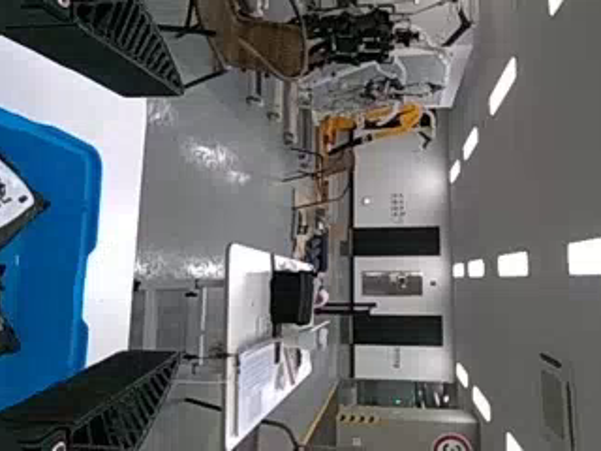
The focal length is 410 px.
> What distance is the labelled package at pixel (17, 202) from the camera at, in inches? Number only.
16.4
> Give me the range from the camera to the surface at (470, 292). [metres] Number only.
7.687
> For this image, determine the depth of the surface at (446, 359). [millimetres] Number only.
9223
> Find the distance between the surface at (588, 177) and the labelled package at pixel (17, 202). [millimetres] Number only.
3662
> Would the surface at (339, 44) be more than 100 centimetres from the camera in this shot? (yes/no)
yes
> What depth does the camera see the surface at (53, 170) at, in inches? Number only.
18.6
